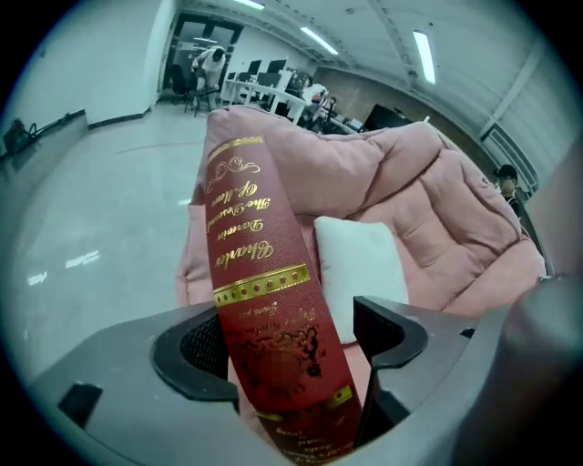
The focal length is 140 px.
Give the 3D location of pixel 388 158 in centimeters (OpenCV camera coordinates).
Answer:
(25.4, -19.9, 30.4)

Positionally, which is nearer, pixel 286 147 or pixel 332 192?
pixel 286 147

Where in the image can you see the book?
(264, 300)

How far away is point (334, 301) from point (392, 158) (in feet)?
1.26

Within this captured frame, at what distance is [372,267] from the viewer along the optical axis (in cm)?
22.2

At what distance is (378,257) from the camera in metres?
0.23

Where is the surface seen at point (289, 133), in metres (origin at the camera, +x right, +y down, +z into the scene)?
(-0.008, -0.160, 0.194)

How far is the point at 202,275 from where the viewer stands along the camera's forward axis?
0.16m

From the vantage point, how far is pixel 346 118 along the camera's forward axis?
288.3 cm

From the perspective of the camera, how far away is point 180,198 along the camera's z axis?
0.70 metres

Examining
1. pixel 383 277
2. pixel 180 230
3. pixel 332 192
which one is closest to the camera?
pixel 383 277

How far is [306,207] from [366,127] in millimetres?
3833

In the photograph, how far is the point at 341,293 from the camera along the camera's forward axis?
0.664ft

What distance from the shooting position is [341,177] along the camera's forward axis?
26.2 centimetres

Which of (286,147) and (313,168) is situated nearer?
(286,147)

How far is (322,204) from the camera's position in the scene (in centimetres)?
28.0

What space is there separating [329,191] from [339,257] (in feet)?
0.43

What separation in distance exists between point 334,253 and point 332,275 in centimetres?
3.7
